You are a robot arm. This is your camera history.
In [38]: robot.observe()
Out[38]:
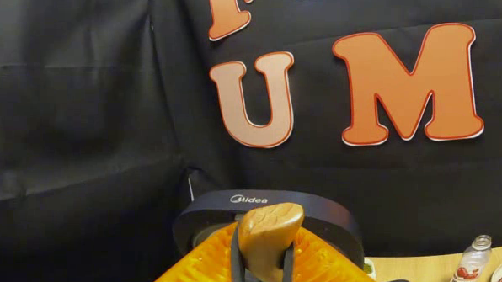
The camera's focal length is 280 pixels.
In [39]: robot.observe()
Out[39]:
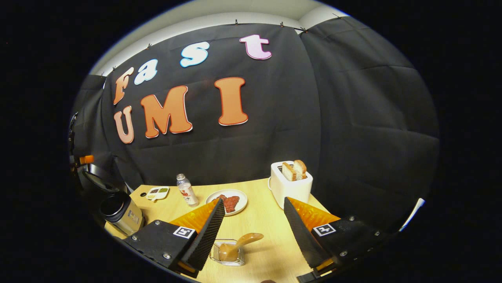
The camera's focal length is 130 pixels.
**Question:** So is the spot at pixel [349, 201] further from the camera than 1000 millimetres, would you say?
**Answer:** no

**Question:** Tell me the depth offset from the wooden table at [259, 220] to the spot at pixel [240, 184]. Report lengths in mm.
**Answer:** about 300 millimetres

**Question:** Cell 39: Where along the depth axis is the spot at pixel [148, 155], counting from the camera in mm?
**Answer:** about 615 millimetres

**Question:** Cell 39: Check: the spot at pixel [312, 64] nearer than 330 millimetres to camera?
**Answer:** no

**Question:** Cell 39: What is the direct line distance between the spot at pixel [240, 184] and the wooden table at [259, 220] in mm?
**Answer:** about 321 millimetres

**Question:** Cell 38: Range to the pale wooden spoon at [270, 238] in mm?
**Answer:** about 112 millimetres

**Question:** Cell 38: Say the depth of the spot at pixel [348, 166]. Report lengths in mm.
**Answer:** about 655 millimetres

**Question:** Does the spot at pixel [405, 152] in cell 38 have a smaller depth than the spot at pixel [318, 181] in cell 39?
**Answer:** yes

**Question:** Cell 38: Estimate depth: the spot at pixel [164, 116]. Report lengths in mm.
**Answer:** about 1081 millimetres

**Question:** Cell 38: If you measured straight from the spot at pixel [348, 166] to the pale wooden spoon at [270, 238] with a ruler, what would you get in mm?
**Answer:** about 594 millimetres

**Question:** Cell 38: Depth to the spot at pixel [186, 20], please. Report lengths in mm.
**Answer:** about 932 millimetres

